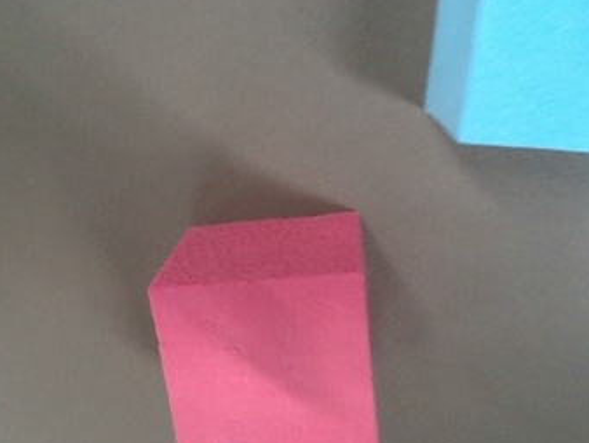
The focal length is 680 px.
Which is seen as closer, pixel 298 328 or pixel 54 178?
pixel 298 328

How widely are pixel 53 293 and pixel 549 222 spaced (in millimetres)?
181

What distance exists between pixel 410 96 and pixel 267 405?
0.109 meters

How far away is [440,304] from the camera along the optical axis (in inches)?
9.62

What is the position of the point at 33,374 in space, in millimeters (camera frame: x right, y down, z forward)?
(-104, 61, 261)

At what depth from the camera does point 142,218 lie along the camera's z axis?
0.240 meters

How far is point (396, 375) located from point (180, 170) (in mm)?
111

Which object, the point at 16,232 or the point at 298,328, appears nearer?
the point at 298,328

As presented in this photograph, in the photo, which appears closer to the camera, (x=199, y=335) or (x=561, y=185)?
(x=199, y=335)

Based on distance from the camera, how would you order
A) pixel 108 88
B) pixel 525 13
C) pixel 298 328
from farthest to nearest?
pixel 108 88, pixel 298 328, pixel 525 13

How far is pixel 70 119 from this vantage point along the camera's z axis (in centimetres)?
23.1

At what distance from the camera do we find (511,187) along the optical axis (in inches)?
9.09

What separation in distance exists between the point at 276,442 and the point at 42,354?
0.373 ft

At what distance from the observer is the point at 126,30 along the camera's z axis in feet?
0.728

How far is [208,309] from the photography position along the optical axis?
18.3cm

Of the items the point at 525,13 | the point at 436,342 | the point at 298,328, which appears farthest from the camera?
the point at 436,342

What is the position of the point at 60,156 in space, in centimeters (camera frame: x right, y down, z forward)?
(-8.2, -2.3, 23.5)

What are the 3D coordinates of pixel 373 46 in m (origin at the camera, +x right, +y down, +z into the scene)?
(0.025, -0.055, 0.220)

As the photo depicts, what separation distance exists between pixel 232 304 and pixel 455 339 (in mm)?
102

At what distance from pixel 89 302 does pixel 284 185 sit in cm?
8.7

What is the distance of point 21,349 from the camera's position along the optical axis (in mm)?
258

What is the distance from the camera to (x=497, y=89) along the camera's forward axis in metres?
0.162

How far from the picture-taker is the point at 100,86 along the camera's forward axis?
0.227 meters
